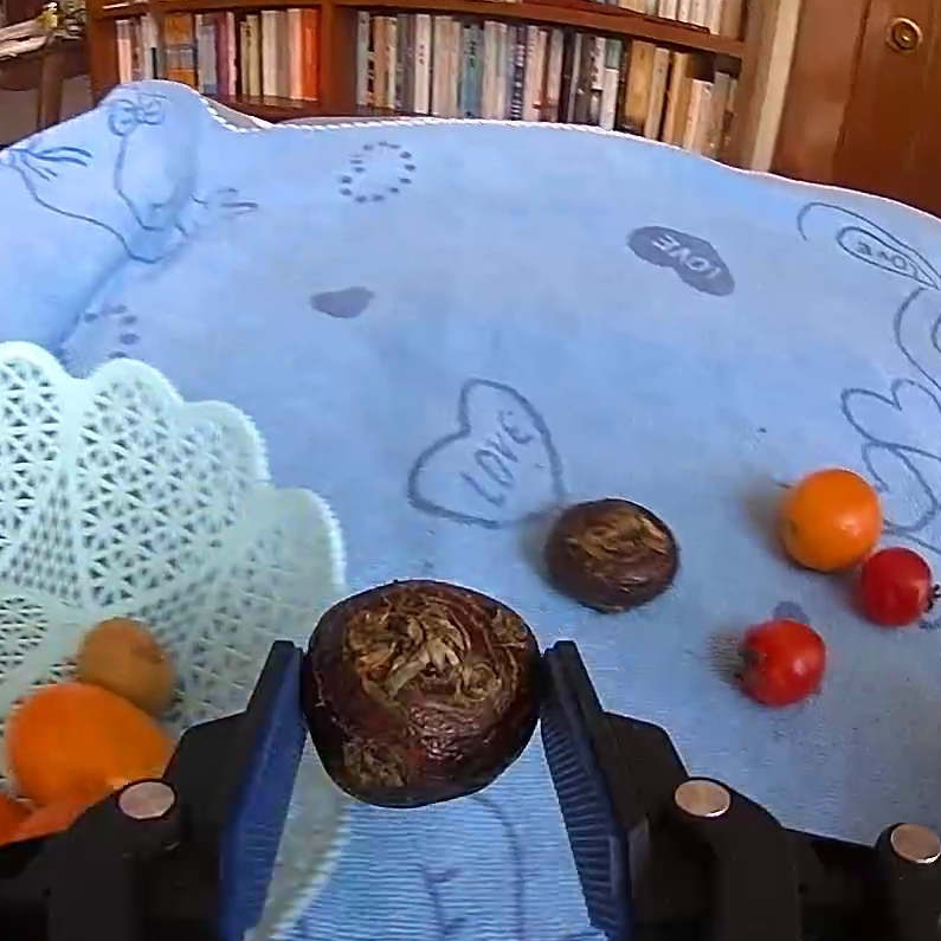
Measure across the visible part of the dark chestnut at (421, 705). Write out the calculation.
Real size ≈ 3.7 cm
Edge pixels: (421, 580), (421, 804)
Apparent size = 804 - 580 = 224 px
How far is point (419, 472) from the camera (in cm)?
26.1
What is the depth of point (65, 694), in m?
0.15
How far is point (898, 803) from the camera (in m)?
0.17
